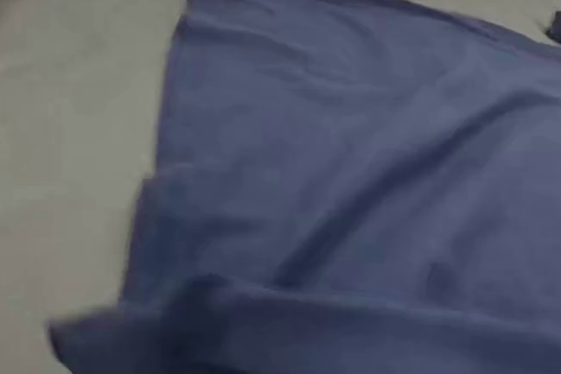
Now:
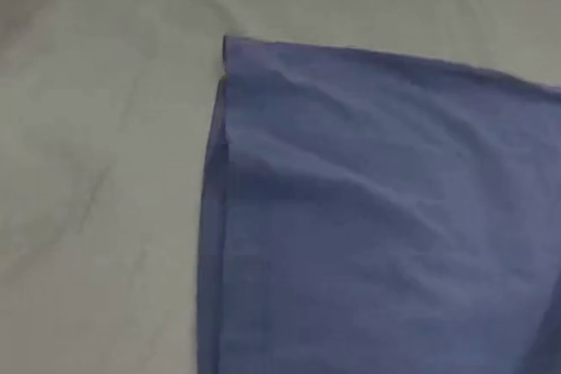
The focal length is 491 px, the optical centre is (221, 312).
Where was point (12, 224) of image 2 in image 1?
[46, 54]
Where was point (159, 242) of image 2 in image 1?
[142, 59]
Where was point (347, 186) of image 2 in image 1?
[269, 41]
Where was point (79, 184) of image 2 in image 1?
[92, 37]
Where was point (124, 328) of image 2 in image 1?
[116, 91]
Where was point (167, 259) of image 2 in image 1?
[146, 65]
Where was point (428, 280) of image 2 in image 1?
[318, 81]
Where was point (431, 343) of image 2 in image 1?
[317, 105]
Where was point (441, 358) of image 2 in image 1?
[323, 112]
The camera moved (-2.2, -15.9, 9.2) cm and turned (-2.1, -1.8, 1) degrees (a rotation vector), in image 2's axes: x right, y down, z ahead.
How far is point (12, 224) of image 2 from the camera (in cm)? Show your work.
Match in image 1: (46, 54)
Lens distortion: too large to triangulate
Estimated depth: about 22.7 cm
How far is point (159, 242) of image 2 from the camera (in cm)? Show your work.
Match in image 1: (142, 59)
Lens distortion: too large to triangulate
Estimated depth: about 22.2 cm
